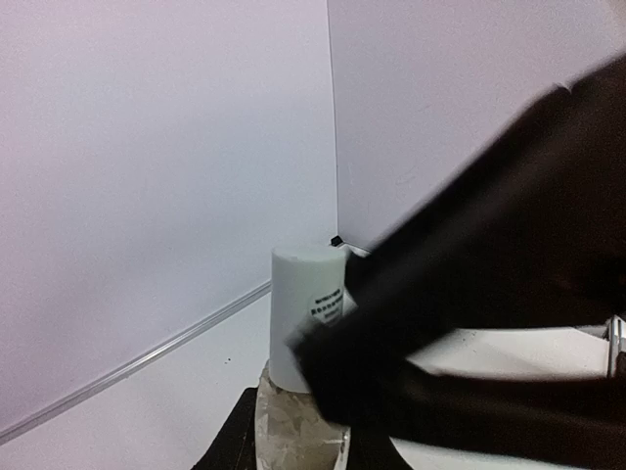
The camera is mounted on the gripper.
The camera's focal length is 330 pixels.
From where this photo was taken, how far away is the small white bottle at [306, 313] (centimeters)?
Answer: 6.6 centimeters
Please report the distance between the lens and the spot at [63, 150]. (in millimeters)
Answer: 392 millimeters
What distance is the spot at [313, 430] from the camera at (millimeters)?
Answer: 64 millimeters
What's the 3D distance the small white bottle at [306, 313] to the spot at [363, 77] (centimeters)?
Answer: 75.2 centimeters
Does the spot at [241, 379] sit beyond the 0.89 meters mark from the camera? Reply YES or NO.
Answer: NO
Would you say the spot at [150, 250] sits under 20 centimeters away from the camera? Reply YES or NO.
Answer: NO
